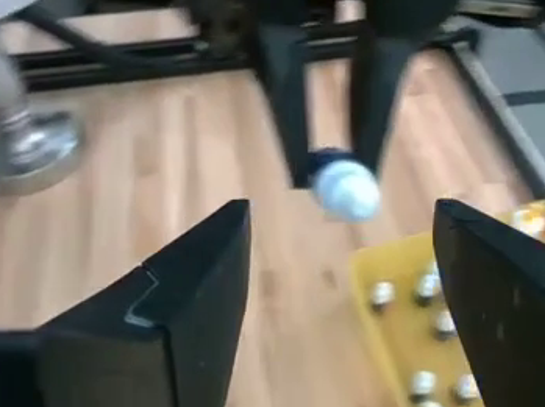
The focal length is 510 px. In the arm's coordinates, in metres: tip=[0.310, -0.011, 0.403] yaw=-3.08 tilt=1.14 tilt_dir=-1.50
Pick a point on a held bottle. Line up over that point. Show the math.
Held bottle: pixel (341, 187)
Going straight down, the gripper lands: below the image
Offset right in the image ≈ 0.000 m
Offset up in the image ≈ 0.030 m
Image right, in the arm's axes = (cos(yaw), sin(yaw)) = (cos(-3.08), sin(-3.08)) = (-0.998, -0.062)
Image up, in the arm's axes = (-sin(yaw), cos(yaw)) = (0.062, -0.998)
Move = offset right × image right + offset up × image up = 0.000 × (-0.998, -0.062) + 0.030 × (0.062, -0.998) = (0.002, -0.030) m
Target = tip + move = (0.310, -0.011) + (0.002, -0.030) = (0.312, -0.041) m
Distance to move = √(0.002² + (-0.030)²) = 0.030 m
Lined up before moving (within 0.02 m)? 0.030 ≥ 0.02, so no
